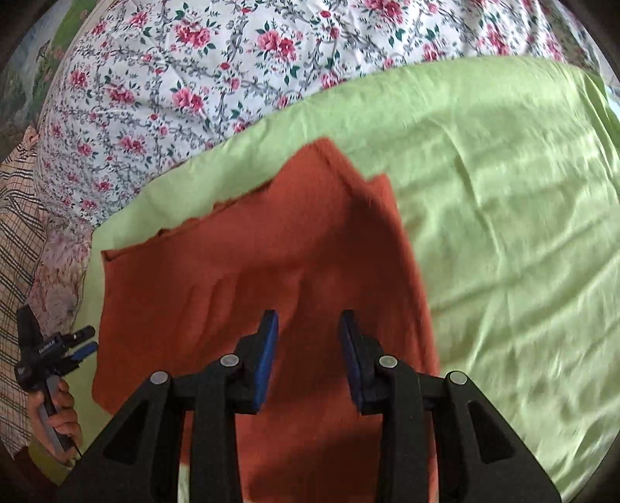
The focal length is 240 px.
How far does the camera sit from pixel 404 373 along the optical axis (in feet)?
0.223

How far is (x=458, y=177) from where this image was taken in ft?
0.524

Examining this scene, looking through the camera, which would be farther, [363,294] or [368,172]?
[368,172]

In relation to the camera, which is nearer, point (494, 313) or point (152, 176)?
point (494, 313)

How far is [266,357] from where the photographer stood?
0.279ft

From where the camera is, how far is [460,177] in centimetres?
15.9

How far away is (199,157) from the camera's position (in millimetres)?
319

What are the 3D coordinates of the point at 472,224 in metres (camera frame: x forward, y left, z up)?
(0.142, -0.117, 0.020)

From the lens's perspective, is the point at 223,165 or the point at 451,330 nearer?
the point at 451,330

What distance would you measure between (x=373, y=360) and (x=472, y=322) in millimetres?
83

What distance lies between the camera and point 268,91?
0.266 meters

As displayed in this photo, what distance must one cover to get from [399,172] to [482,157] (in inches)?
3.21

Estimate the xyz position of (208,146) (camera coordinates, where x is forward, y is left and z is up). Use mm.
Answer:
(334, 164, 171)

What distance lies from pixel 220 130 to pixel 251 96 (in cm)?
7.5

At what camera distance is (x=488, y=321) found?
4.32 inches

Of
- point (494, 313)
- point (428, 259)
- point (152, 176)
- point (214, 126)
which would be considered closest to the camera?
point (494, 313)

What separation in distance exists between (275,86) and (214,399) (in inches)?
13.20

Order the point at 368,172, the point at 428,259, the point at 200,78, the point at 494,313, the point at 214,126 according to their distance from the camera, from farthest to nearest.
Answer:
the point at 214,126 → the point at 200,78 → the point at 368,172 → the point at 428,259 → the point at 494,313

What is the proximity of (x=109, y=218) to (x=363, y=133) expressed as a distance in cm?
60.0

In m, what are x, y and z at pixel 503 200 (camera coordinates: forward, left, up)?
(0.136, -0.150, 0.040)

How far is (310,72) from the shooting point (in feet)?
0.799

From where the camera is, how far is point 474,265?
0.424 feet

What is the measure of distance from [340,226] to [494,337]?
13.5 cm
